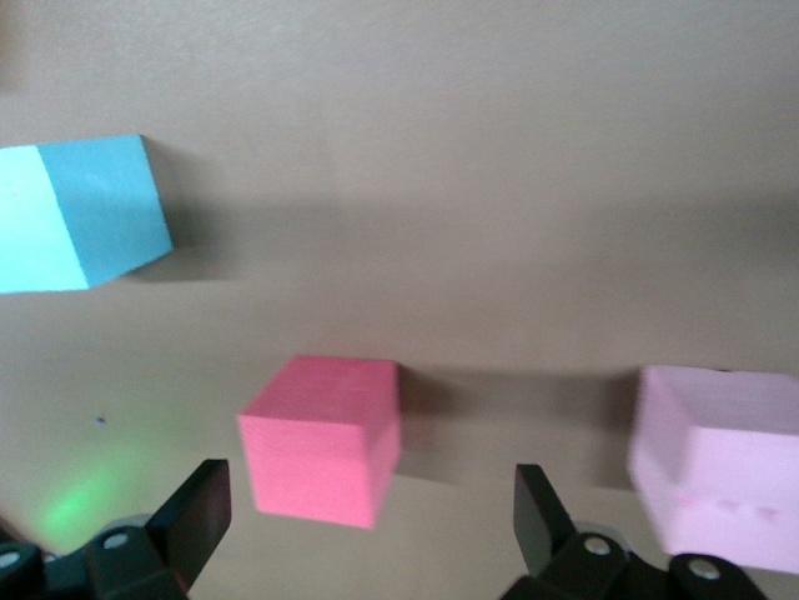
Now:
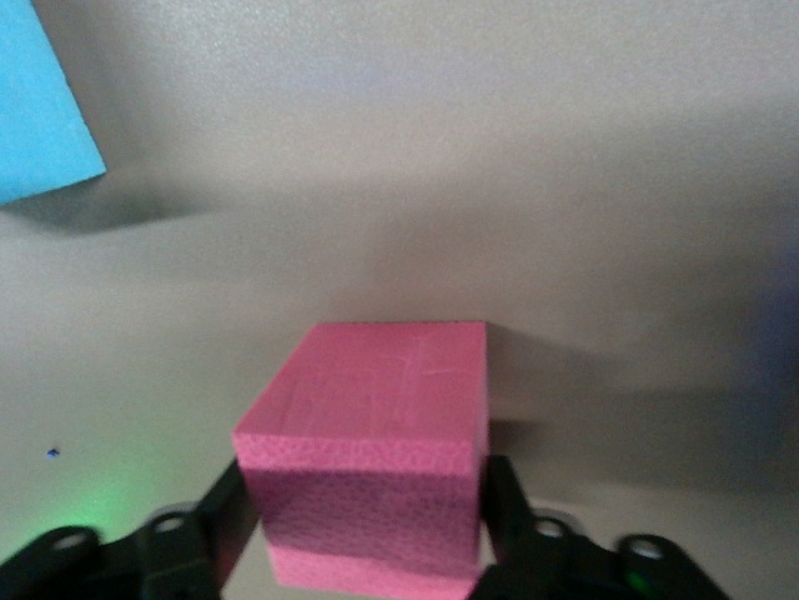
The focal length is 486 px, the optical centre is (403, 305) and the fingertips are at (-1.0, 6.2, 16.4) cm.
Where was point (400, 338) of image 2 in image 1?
[341, 367]
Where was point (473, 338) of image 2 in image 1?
[384, 370]
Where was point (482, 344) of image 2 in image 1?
[390, 375]
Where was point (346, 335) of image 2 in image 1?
[310, 363]
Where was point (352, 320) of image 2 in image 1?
[316, 355]
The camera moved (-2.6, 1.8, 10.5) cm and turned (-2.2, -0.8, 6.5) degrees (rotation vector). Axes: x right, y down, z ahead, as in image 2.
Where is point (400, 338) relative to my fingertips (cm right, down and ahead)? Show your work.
Match in image 1: (341, 367)
Lens distortion: small
Without the rotation = (341, 367) rotated by (2.2, 0.8, -6.5) degrees = (354, 354)
Shift in x = 354 - 400 = -46 px
Pixels from centre = 354 - 403 = -49 px
Depth = (focal length * move right - pixels from centre * move ahead) / shift = (486 * (-2.6) - (-49) * 10.5) / (-46) = (-1263.6 - (-514.5)) / (-46) = -749.1 / (-46) = 16.3 cm
Right of the camera = (x - centre x) * depth / focal length = (400 - 403) * 16.3 / 486 = -0.1 cm
Down from the camera = (y - centre y) * depth / focal length = (338 - 305) * 16.3 / 486 = 1.1 cm
From the fingertips = (right, down, depth) - fingertips = (-0.1, 1.1, 16.3) - (-1.0, 6.2, 16.4) = (0.9, -5.1, -0.1) cm
Between the fingers? no
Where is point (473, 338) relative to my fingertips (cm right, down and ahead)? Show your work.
Match in image 1: (384, 370)
Lens distortion: small
Without the rotation = (384, 370) rotated by (2.2, 0.8, -6.5) degrees = (397, 352)
Shift in x = 397 - 473 = -76 px
Pixels from centre = 397 - 403 = -6 px
Depth = (focal length * move right - pixels from centre * move ahead) / shift = (486 * (-2.6) - (-6) * 10.5) / (-76) = (-1263.6 - (-63)) / (-76) = -1200.6 / (-76) = 15.8 cm
Right of the camera = (x - centre x) * depth / focal length = (473 - 403) * 15.8 / 486 = 2.3 cm
Down from the camera = (y - centre y) * depth / focal length = (338 - 305) * 15.8 / 486 = 1.1 cm
From the fingertips = (right, down, depth) - fingertips = (2.3, 1.1, 15.8) - (-1.0, 6.2, 16.4) = (3.3, -5.1, -0.6) cm
Between the fingers? no
